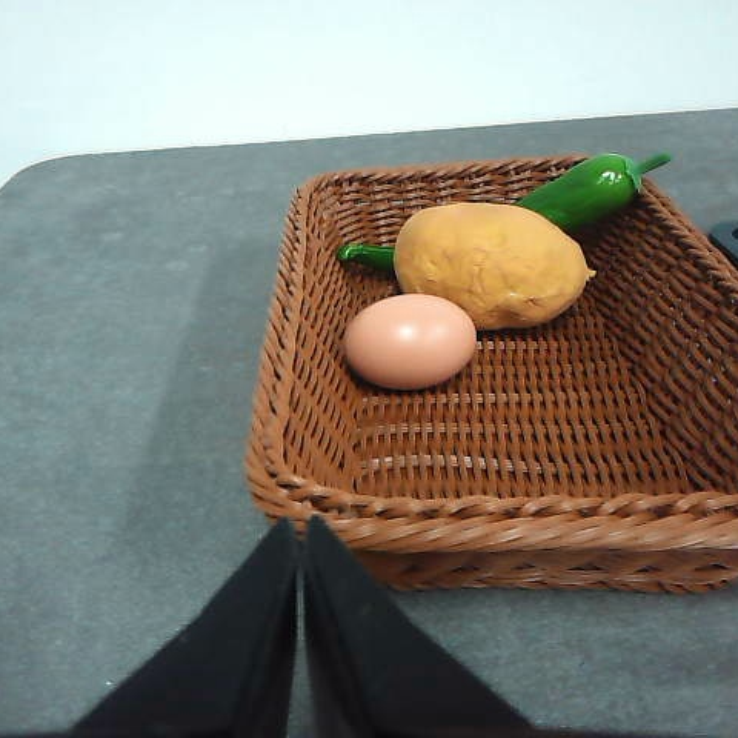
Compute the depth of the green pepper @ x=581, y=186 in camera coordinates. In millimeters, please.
367 millimeters
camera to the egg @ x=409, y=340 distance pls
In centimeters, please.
30.2 centimeters
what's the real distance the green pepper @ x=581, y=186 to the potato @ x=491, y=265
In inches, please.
3.4 inches
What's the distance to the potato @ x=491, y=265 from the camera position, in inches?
12.7 inches
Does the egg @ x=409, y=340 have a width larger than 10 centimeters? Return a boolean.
False
